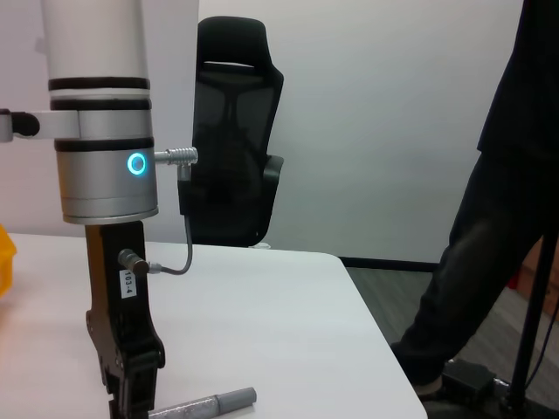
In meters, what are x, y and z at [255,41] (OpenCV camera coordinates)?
(-0.073, -0.692, 2.171)

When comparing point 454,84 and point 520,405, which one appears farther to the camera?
point 454,84

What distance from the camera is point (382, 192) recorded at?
2806mm

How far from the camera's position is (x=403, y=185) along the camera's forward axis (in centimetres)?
281.2

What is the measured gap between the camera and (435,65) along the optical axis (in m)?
2.644

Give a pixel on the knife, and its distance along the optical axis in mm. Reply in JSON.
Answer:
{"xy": [205, 404], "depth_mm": 386}

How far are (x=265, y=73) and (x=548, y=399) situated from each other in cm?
163.9

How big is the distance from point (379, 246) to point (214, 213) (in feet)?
3.757

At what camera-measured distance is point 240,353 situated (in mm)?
483

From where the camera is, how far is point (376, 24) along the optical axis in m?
2.552

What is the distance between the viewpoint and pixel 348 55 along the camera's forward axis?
8.435ft

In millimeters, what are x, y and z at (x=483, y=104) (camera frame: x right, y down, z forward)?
(1070, -547, 2736)

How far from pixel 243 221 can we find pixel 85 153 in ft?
5.698

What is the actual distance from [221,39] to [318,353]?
1.870 m

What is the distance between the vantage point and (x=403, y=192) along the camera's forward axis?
2825mm

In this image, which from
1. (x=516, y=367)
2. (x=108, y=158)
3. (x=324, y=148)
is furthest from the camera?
(x=324, y=148)

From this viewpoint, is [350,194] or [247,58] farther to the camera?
[350,194]

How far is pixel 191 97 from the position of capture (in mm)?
783
